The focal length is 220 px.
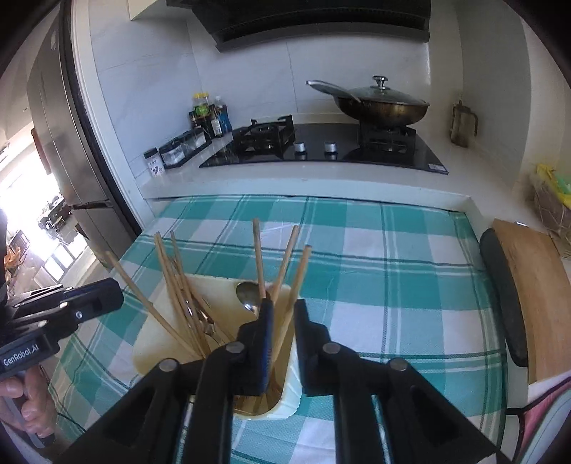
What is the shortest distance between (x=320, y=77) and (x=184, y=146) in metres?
0.64

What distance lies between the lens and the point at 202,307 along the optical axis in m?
0.23

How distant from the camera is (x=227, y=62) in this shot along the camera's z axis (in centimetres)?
74.6

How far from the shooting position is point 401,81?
617mm

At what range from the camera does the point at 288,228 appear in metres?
0.45

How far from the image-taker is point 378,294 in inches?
12.34

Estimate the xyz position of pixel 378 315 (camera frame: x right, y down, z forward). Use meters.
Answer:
(0.142, 0.101, 0.289)

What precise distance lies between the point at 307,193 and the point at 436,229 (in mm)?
312

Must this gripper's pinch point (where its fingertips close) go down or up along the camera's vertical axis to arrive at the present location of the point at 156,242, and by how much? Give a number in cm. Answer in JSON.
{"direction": "up", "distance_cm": 4.2}

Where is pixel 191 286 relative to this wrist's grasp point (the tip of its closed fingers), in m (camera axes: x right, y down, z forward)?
(-0.104, 0.008, 0.104)

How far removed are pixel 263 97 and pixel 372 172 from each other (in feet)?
2.36

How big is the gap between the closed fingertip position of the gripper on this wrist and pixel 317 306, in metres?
0.20

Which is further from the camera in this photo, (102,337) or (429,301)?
(102,337)

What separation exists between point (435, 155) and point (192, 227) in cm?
72.9

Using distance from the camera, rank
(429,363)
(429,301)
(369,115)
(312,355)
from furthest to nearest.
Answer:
(369,115) > (429,301) > (429,363) > (312,355)

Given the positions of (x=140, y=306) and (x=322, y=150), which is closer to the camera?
(x=140, y=306)

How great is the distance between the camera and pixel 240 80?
80.6 cm

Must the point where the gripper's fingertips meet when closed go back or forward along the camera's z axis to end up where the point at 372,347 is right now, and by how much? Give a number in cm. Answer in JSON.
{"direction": "forward", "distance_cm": 12.9}

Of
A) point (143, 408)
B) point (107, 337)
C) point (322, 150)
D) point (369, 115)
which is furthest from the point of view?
point (322, 150)

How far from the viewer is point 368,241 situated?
39.3 cm

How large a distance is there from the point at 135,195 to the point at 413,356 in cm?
90.3

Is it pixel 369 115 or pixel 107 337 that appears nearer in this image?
pixel 107 337

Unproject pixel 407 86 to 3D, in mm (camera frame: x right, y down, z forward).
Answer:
(526, -674, 623)

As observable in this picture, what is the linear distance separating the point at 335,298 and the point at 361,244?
0.414 ft

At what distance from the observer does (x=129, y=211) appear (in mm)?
684

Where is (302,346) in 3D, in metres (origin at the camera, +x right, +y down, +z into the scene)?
(0.008, 0.037, 0.075)

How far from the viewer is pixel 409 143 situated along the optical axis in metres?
0.53
